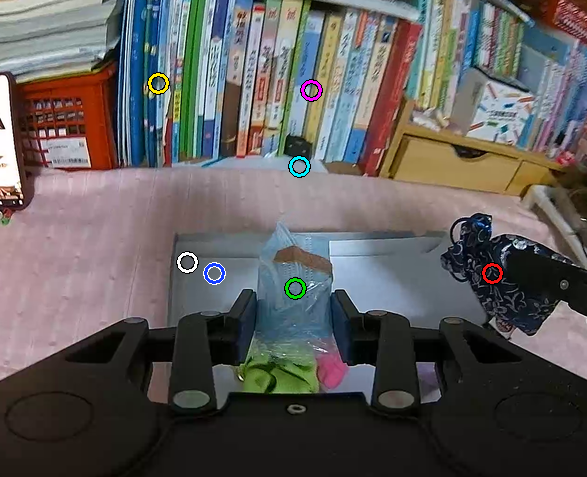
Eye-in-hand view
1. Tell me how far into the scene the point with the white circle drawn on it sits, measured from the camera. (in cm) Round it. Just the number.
32
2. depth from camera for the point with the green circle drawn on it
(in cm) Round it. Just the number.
14
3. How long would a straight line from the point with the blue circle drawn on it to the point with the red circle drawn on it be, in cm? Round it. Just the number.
24
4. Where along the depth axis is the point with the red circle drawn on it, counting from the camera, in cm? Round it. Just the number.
19
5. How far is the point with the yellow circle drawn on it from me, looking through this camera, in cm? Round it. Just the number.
35
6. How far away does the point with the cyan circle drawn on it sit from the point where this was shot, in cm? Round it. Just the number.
49
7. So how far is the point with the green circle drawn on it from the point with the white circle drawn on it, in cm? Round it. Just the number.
21
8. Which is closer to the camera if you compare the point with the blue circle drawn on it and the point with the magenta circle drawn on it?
point with the blue circle drawn on it
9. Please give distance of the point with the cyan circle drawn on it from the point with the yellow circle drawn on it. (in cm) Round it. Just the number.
23
